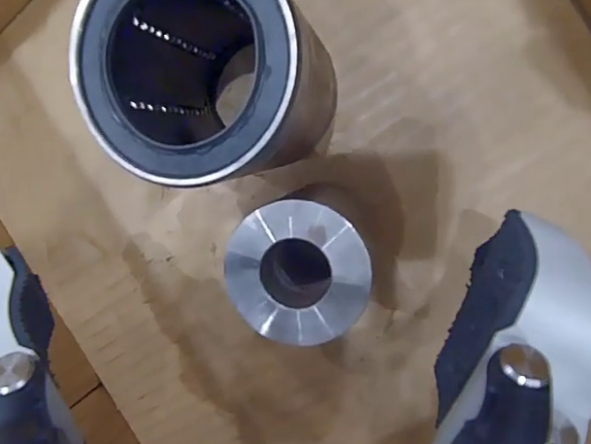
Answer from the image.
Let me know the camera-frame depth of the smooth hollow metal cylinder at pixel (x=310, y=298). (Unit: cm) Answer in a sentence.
The smooth hollow metal cylinder at pixel (x=310, y=298) has a depth from the camera of 11.7 centimetres.
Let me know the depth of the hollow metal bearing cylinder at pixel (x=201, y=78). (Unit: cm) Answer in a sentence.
The hollow metal bearing cylinder at pixel (x=201, y=78) has a depth from the camera of 14.8 centimetres.
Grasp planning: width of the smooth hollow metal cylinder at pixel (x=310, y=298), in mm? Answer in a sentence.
Edge to edge, the smooth hollow metal cylinder at pixel (x=310, y=298) spans 37 millimetres.
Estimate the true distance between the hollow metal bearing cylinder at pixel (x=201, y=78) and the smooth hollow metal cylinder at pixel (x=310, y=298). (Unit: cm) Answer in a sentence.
The distance from the hollow metal bearing cylinder at pixel (x=201, y=78) to the smooth hollow metal cylinder at pixel (x=310, y=298) is 7.9 centimetres.
